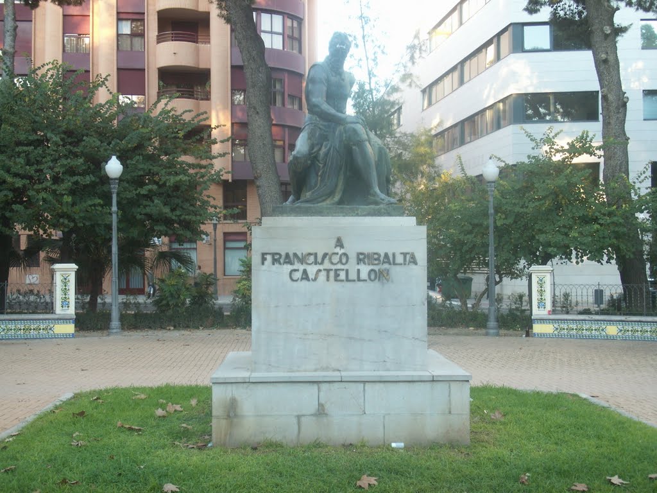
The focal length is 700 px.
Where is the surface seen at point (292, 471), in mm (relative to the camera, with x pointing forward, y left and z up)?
(5176, 261, -1651)

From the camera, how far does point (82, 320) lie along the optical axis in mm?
18125

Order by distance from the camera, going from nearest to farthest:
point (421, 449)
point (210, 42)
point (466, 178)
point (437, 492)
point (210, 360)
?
1. point (437, 492)
2. point (421, 449)
3. point (210, 360)
4. point (466, 178)
5. point (210, 42)

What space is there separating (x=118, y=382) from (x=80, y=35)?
1204 inches

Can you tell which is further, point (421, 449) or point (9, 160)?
point (9, 160)

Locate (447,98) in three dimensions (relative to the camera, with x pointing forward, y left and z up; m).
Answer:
(39.34, -6.64, 8.25)

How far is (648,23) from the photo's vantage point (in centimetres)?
3048

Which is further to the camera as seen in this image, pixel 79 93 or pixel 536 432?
pixel 79 93

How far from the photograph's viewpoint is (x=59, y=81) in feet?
59.7

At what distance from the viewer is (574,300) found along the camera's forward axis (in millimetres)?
18062

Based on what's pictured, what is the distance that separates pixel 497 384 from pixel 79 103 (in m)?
13.4

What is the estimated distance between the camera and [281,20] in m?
36.3

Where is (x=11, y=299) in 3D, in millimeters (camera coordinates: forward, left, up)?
(17672, 7953, -1327)

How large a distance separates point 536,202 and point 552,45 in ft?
51.5

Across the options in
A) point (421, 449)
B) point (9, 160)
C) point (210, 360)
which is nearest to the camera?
point (421, 449)

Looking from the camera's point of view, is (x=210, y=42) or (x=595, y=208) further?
(x=210, y=42)

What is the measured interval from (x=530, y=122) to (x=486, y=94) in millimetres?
3441

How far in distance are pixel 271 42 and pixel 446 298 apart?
20.2 m

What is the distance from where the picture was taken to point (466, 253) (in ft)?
63.3

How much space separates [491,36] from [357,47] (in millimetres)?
6403

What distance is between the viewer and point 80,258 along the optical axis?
62.6ft

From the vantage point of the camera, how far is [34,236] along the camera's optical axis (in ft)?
61.0

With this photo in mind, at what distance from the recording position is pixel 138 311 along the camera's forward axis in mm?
18828
